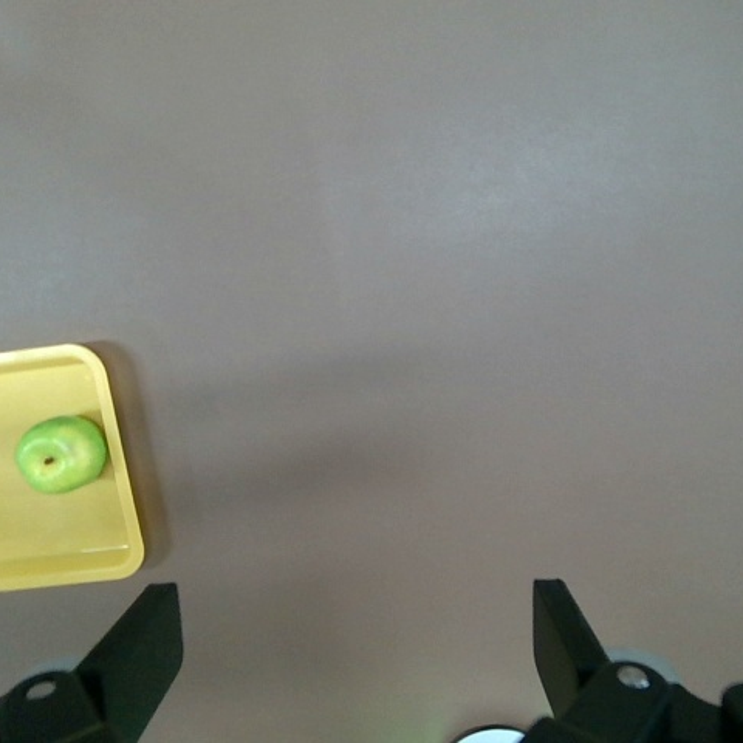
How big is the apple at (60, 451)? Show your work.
Actual size ≈ 7.5 cm
Endpoints: (47, 419), (75, 488)
Size in the image = √((75 - 47)² + (488 - 419)²) = 74 px
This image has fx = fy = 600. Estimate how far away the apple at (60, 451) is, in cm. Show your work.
Distance from the camera = focal length × actual size / size in the image = 600 × 7.5 / 74 = 60.8 cm
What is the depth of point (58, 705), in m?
0.099
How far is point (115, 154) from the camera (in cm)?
60.3
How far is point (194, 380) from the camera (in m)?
0.643
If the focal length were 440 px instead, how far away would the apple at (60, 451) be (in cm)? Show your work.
Distance from the camera = focal length × actual size / size in the image = 440 × 7.5 / 74 = 44.6 cm
